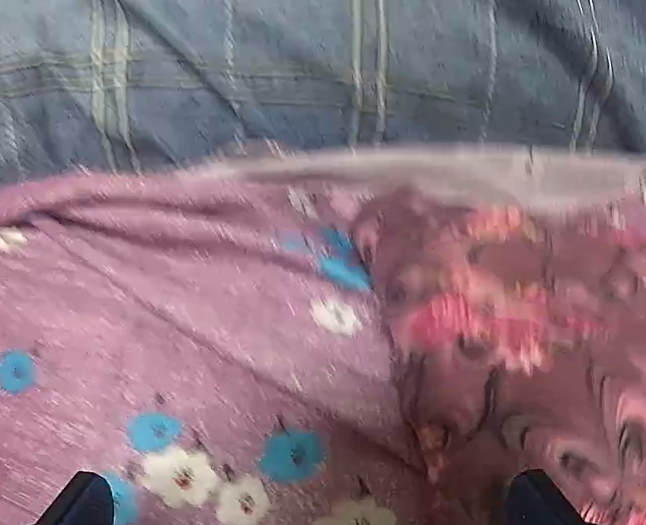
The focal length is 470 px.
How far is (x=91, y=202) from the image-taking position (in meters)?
0.212

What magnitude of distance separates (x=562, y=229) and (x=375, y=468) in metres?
0.138

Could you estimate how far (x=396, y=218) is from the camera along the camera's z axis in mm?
196

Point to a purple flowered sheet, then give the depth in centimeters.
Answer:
(104, 374), 16.4 centimeters

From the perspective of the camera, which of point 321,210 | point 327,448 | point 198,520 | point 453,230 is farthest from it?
point 321,210

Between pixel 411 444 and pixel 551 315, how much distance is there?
0.068 metres

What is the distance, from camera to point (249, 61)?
237 millimetres

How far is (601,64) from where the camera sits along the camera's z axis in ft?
0.833

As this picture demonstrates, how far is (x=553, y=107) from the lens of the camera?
269 mm

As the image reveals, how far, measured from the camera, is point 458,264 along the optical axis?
17.3cm

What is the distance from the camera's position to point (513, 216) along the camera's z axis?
19.0 cm

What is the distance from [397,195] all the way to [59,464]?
0.570 feet

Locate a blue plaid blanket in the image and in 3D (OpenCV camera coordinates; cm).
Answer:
(294,7), at (-1.4, -14.2, 23.2)

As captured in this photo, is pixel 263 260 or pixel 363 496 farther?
pixel 263 260

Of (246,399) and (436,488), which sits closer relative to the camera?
(436,488)

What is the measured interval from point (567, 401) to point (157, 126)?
23.2cm

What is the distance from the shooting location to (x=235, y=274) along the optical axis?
208 millimetres

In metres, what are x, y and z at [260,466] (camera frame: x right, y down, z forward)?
(-0.020, 0.066, 0.143)

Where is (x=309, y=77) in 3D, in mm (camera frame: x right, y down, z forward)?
(-7, -103, 246)
